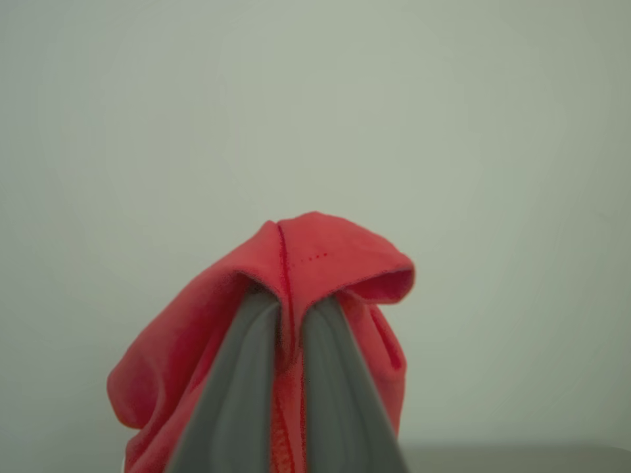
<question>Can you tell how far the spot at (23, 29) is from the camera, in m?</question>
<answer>0.320</answer>
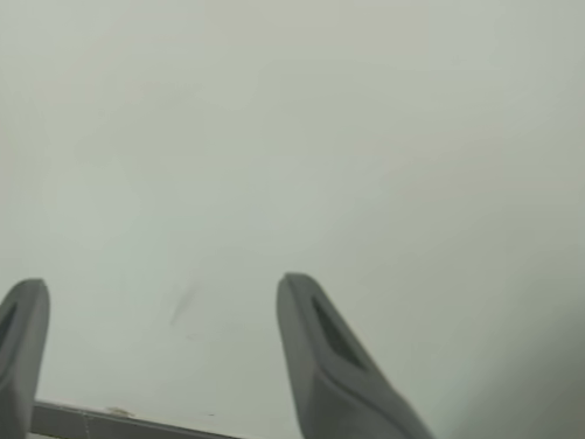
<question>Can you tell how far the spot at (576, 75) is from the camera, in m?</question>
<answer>0.340</answer>
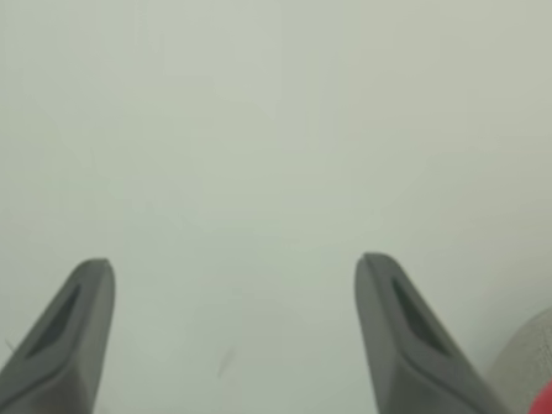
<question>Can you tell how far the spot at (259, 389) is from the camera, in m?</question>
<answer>0.671</answer>
